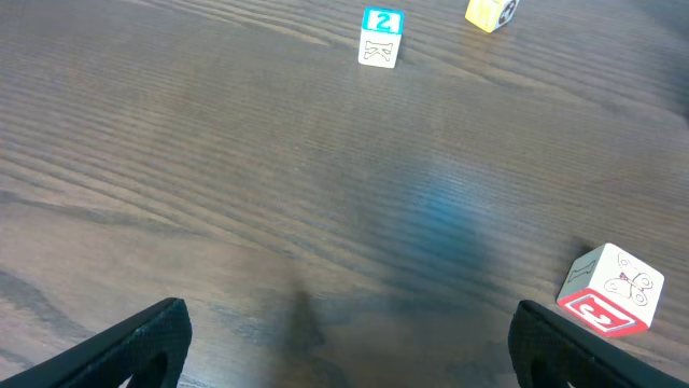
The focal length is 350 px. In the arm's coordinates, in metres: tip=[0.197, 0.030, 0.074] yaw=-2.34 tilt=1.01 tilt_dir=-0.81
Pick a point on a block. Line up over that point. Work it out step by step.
Block: pixel (610, 290)
Going straight down, the gripper lands at: (332, 357)
Gap right in the picture ≈ 0.129 m
Gap up in the picture ≈ 0.028 m
Picture right, in the arm's axes = (cos(yaw), sin(yaw)) = (cos(-2.34), sin(-2.34)) = (-0.696, -0.718)
Picture up, in the arm's axes = (-sin(yaw), cos(yaw)) = (0.718, -0.696)
Move = gap right · picture right + gap up · picture up = 0.129 · (-0.696, -0.718) + 0.028 · (0.718, -0.696) = (-0.070, -0.112) m
Target = tip + move = (0.197, 0.030) + (-0.070, -0.112) = (0.127, -0.082) m
Distance to move = √((-0.070)² + (-0.112)²) = 0.132 m
Already lined up (within 0.02 m)? 0.132 ≥ 0.02, so no
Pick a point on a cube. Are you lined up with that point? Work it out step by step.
Cube: pixel (481, 16)
Going straight down, the gripper lands at: (332, 357)
Gap right in the picture ≈ 0.120 m
Gap up in the picture ≈ 0.272 m
Picture right, in the arm's axes = (cos(yaw), sin(yaw)) = (cos(-2.34), sin(-2.34)) = (-0.696, -0.718)
Picture up, in the arm's axes = (-sin(yaw), cos(yaw)) = (0.718, -0.696)
Move = gap right · picture right + gap up · picture up = 0.120 · (-0.696, -0.718) + 0.272 · (0.718, -0.696) = (0.112, -0.275) m
Target = tip + move = (0.197, 0.030) + (0.112, -0.275) = (0.309, -0.245) m
Distance to move = √(0.112² + (-0.275)²) = 0.297 m
Lined up (within 0.02 m)? 0.297 ≥ 0.02, so no
